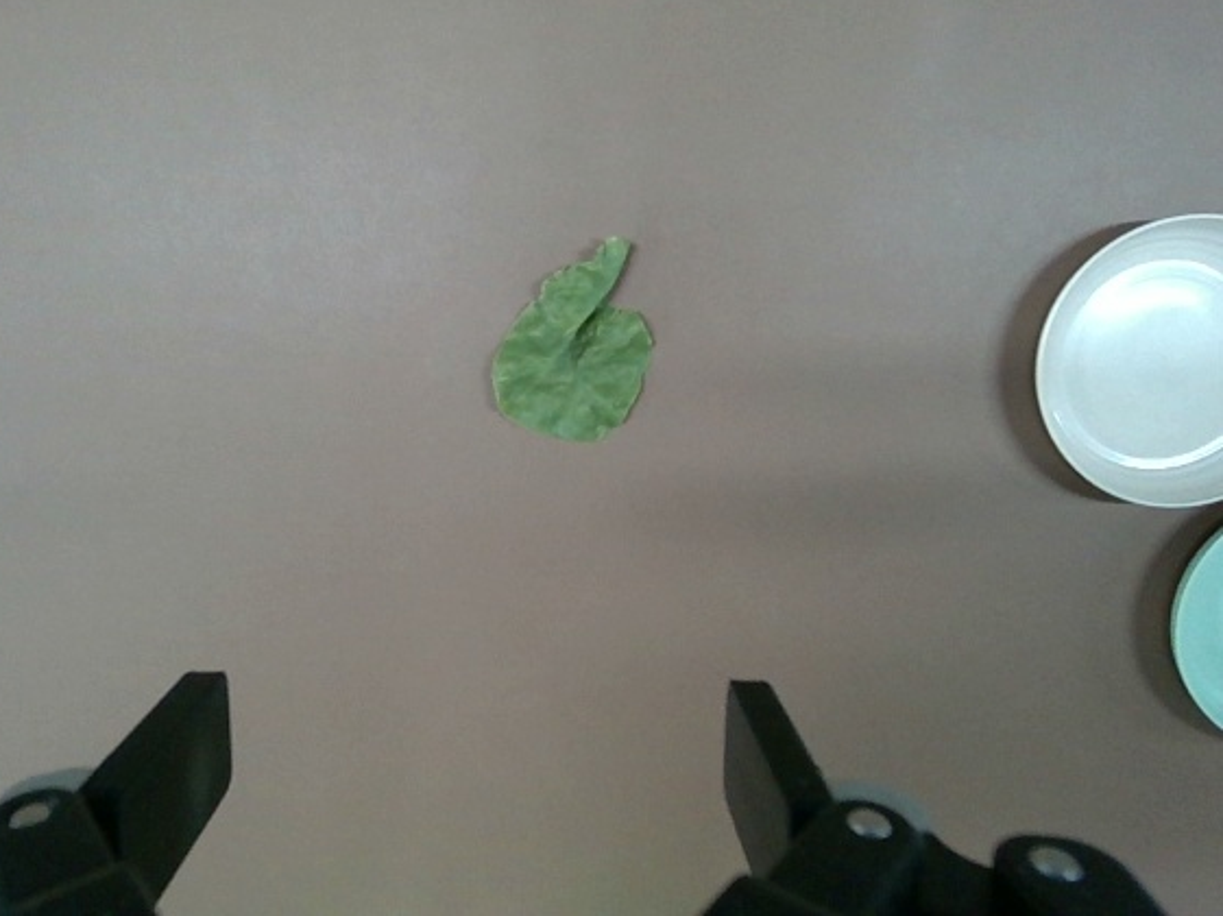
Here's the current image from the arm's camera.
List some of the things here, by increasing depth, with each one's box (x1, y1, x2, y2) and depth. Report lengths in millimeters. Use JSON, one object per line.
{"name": "white plate", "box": [1036, 214, 1223, 506], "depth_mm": 578}
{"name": "green leaf", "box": [493, 238, 654, 443], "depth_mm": 603}

